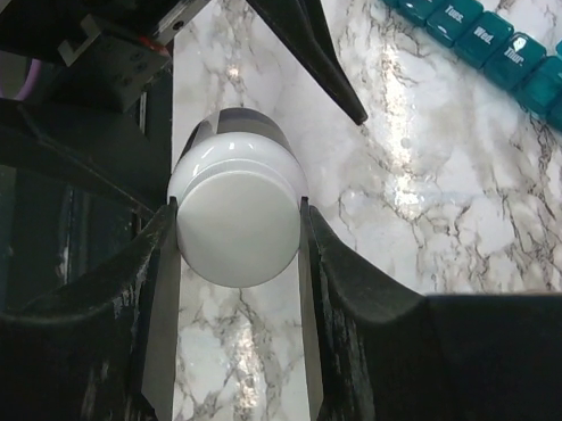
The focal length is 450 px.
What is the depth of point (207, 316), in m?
0.37
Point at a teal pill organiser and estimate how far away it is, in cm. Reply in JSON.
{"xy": [493, 42], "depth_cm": 34.2}
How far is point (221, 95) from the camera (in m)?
0.41
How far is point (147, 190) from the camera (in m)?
0.19
